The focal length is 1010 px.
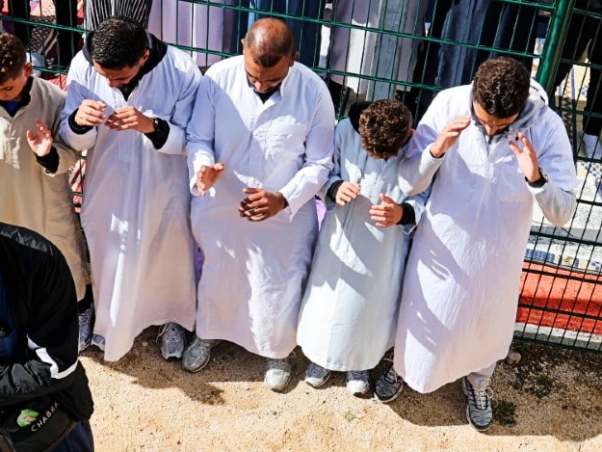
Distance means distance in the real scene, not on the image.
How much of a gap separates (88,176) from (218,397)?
120cm

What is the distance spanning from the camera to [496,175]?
159 inches

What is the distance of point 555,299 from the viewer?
16.7 ft

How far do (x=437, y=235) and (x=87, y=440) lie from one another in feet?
5.34

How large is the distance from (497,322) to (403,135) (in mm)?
1059

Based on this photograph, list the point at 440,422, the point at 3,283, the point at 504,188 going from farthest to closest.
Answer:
the point at 440,422 > the point at 504,188 > the point at 3,283

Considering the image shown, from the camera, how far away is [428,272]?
14.3 ft

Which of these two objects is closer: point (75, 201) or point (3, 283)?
point (3, 283)

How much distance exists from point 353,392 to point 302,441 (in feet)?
1.24

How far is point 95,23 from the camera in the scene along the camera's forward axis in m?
5.18

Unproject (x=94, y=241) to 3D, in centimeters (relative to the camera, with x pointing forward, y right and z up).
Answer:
(465, -92, -6)

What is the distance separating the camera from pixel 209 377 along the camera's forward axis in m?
4.93

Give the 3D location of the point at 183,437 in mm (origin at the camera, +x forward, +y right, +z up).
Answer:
(4602, -515, -929)

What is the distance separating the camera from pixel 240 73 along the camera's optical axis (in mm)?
4183

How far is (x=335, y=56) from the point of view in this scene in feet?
17.2

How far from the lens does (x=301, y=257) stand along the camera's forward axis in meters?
4.59

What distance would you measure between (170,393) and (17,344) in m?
1.72

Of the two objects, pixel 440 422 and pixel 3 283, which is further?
pixel 440 422

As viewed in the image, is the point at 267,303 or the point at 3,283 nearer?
the point at 3,283

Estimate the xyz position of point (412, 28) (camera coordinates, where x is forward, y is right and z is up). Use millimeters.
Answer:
(4553, 509, 900)

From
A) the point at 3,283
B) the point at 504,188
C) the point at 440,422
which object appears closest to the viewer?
the point at 3,283

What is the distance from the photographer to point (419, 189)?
13.5ft

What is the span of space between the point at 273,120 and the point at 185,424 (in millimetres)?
1462
